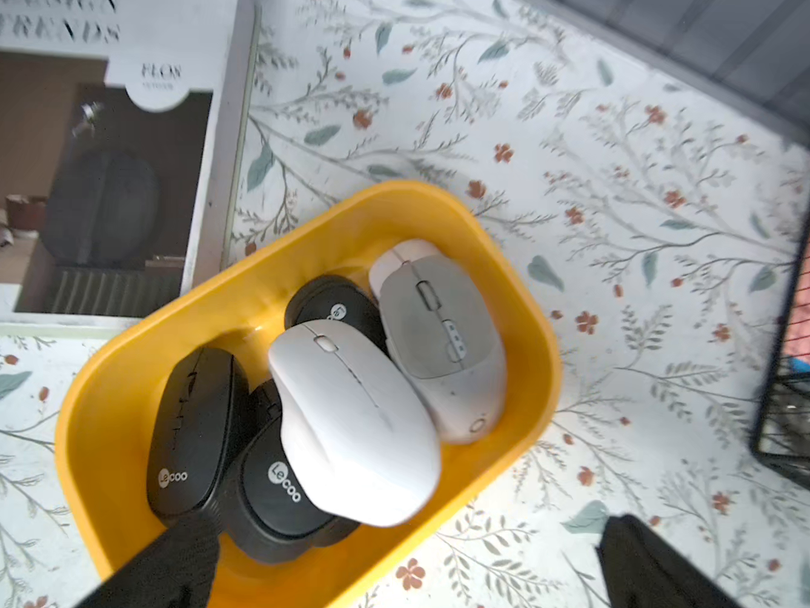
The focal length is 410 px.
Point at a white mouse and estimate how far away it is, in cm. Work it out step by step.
Position in the image: (360, 442)
Opposite edges: (285, 451), (416, 395)
Size in pixels = sqrt((416 - 285)**2 + (451 - 395)**2) = 142 px
Real size ~ 6.8 cm
Distance from the camera = focal length * real size / size in pixels = 410 * 6.8 / 142 = 19.6 cm
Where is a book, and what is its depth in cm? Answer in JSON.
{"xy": [65, 223], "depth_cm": 24.8}
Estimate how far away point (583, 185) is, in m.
0.336
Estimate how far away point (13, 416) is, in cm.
25.5
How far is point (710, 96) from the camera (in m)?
0.372
